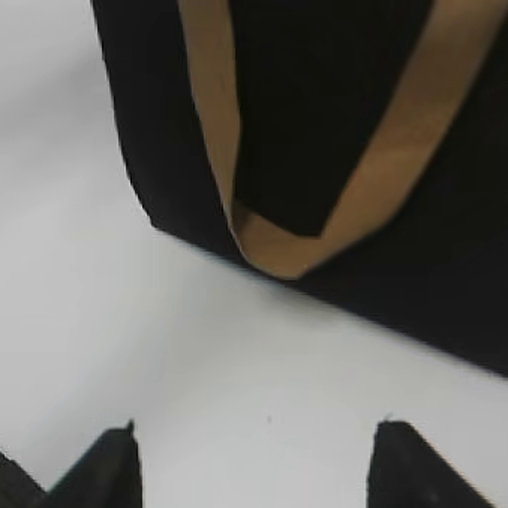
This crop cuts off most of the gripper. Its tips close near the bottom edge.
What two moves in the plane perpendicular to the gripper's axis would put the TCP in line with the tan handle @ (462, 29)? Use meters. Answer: To center the tan handle @ (462, 29) on the tool axis, the gripper moves 0.076 meters to the right and 0.063 meters up.
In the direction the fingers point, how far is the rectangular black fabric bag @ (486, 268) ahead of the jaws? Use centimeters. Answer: Around 20.6 centimeters forward.
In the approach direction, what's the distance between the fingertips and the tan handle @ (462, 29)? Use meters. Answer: 0.180 meters ahead.
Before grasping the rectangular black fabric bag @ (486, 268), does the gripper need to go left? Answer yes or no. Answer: No.
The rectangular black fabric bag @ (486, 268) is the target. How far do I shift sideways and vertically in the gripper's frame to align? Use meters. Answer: It's 0.105 meters to the right and 0.036 meters down.
